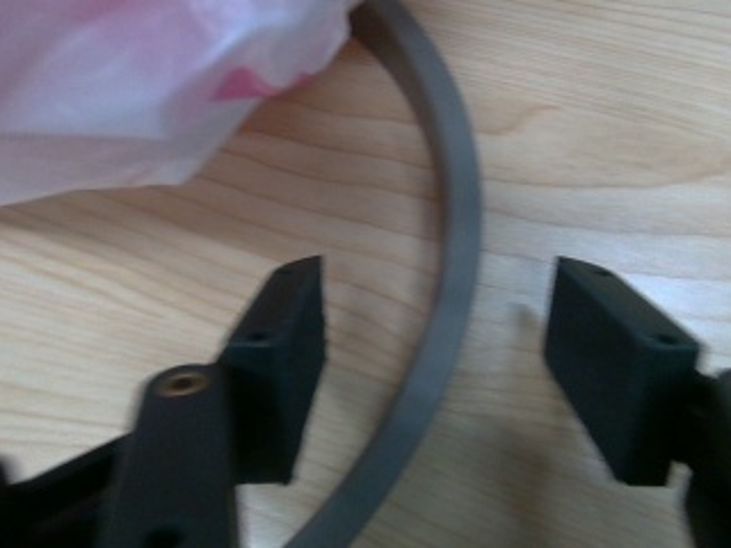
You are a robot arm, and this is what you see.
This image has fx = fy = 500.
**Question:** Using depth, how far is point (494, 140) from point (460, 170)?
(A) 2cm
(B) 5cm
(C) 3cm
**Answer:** (A)

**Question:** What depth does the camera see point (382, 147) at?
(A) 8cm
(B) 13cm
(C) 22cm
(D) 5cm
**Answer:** (B)

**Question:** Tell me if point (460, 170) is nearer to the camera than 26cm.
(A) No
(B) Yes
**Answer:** (B)

